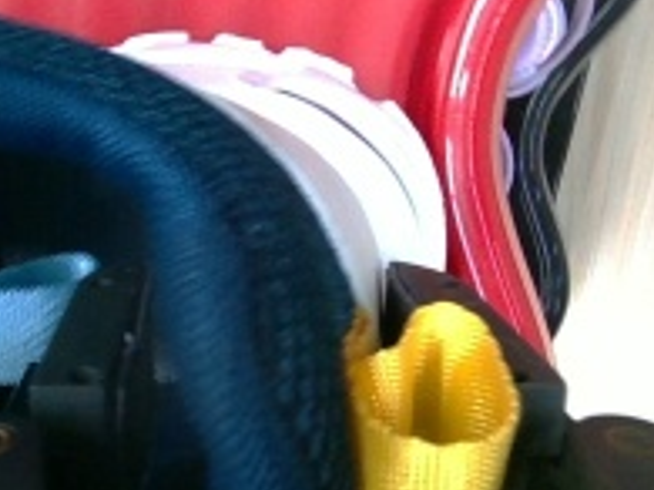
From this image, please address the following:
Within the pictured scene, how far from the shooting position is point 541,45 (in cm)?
32.9

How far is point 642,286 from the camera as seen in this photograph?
44.6 centimetres

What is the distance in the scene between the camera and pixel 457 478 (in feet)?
0.244

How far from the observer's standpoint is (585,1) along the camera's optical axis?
0.287 meters

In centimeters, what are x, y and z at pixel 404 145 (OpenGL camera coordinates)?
(1.4, 1.8, -14.2)

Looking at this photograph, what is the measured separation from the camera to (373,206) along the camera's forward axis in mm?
124

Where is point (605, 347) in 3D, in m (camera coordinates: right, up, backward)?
(0.158, -0.060, -0.454)

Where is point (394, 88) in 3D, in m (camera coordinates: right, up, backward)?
(0.013, 0.033, -0.161)

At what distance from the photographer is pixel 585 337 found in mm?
456

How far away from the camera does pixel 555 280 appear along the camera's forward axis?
0.356m

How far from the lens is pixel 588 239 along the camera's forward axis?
1.480ft

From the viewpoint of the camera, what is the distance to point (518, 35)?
0.524ft
